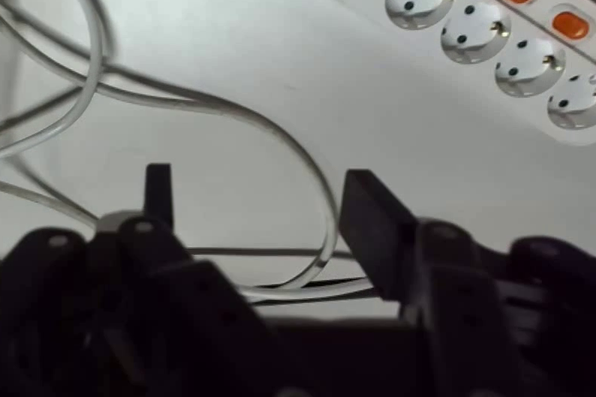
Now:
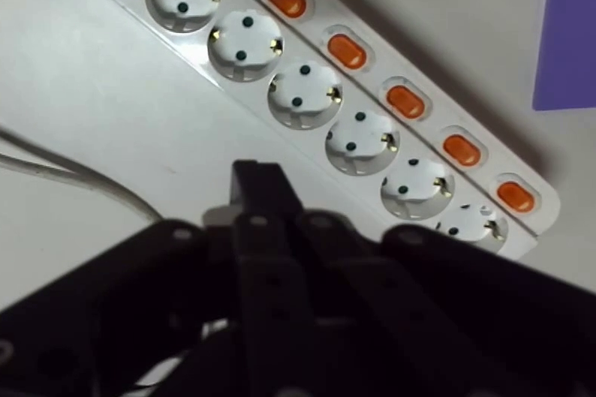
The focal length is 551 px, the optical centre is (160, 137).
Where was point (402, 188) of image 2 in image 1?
[512, 71]
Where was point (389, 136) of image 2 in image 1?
[498, 24]
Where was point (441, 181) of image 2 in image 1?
[550, 58]
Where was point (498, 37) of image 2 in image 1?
out of view
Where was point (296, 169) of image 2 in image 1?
[411, 68]
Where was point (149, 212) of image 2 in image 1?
[273, 128]
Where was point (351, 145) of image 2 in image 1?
[462, 37]
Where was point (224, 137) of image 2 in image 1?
[340, 50]
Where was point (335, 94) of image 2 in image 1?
out of view
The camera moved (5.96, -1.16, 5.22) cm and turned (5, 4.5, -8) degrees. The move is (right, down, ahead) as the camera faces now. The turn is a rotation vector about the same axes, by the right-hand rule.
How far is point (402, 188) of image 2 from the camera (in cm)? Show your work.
Match in image 1: (512, 71)
Lens distortion: small
With the camera's turn undone = (512, 71) rotated by (-5, -4.5, 8) degrees = (455, 165)
Shift in x = 455 − 402 = 53 px
Pixels from centre = 455 − 160 = 295 px
Depth = (focal length × move right − pixels from centre × move ahead) ÷ shift = (551 × 5.96 − 295 × 5.22) ÷ 53 = (3283.96 − 1539.9) ÷ 53 = 1744.06 ÷ 53 = 32.9 cm
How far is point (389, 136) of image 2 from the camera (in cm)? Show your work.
Match in image 1: (498, 24)
Lens distortion: small
With the camera's turn undone = (498, 24) rotated by (-5, -4.5, 8) degrees = (446, 119)
Shift in x = 446 − 389 = 57 px
Pixels from centre = 446 − 160 = 286 px
Depth = (focal length × move right − pixels from centre × move ahead) ÷ shift = (551 × 5.96 − 286 × 5.22) ÷ 57 = (3283.96 − 1492.92) ÷ 57 = 1791.04 ÷ 57 = 31.4 cm
